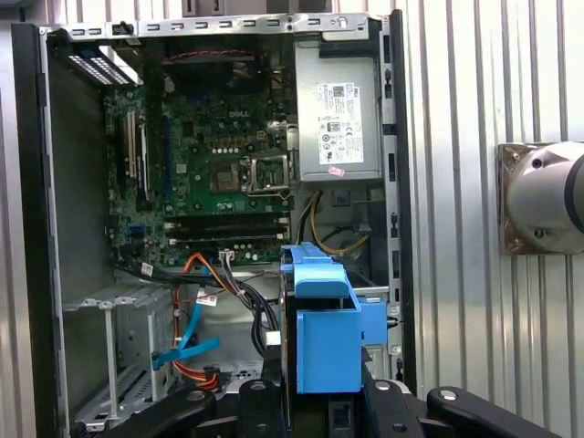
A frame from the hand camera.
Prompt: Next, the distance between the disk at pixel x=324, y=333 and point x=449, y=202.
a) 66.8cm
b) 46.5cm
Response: b

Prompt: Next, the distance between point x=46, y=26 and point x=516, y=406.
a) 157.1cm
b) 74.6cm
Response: b

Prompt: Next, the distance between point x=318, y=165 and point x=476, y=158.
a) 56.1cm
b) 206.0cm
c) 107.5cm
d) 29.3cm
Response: d

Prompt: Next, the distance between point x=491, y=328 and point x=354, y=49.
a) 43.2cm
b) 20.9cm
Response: a

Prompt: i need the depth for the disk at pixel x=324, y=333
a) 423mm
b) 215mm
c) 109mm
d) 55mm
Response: c

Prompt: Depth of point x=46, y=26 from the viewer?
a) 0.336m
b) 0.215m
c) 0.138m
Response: a

